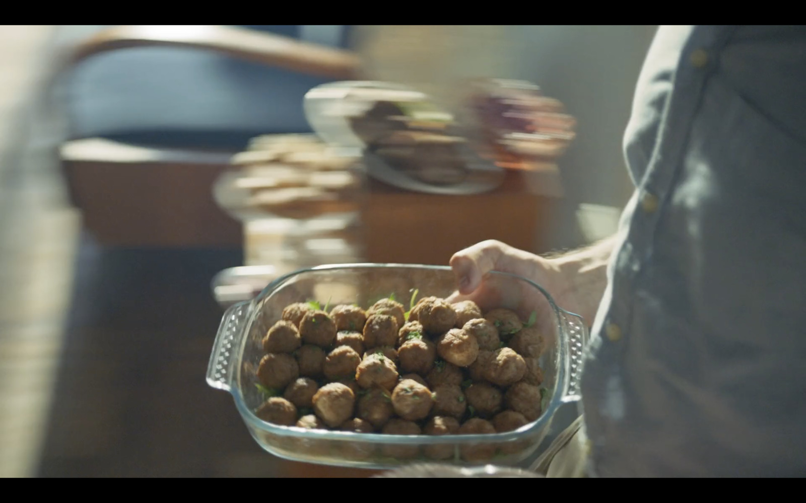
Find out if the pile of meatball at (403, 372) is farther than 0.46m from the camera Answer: yes
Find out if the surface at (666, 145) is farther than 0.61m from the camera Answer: yes
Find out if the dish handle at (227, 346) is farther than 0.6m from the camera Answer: yes
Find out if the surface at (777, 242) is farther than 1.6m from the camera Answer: no
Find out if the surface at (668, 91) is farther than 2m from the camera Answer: no
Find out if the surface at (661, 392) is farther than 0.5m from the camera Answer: yes
